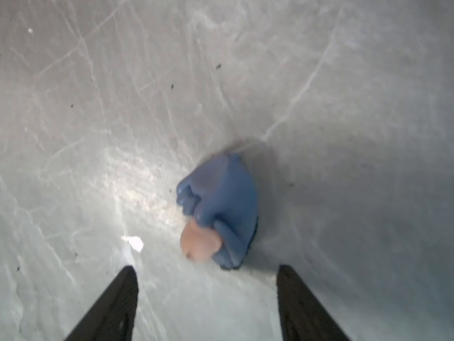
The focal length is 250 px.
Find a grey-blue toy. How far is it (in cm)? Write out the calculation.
Location: (216, 192)
Edges: (202, 227), (256, 192)
Size in the image = √((256 - 202)² + (227 - 192)²) = 64 px
True size ≈ 2.7 cm
Distance from the camera = focal length · true size / size in the image = 250 · 2.7 / 64 = 10.5 cm
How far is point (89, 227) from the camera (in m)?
0.144
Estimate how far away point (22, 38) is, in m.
0.146
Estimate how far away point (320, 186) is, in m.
0.114
